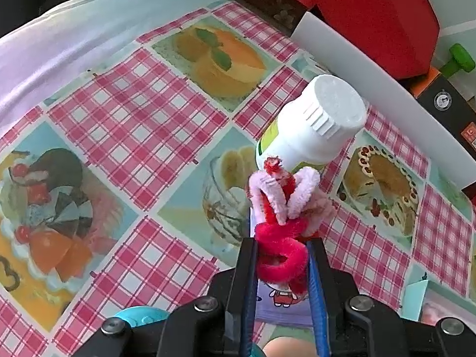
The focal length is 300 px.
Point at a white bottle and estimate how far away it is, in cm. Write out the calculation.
Pixel: (311, 128)
Edge pixels: (282, 107), (337, 155)
Span in pixels = √((337 - 282)² + (155 - 107)²) = 73 px
True span ≈ 5.5 cm
Depth = focal length · true span / span in pixels = 300 · 5.5 / 73 = 22.6 cm
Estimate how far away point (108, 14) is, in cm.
26.7
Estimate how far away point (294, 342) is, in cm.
19.5
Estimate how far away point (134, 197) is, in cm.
20.6
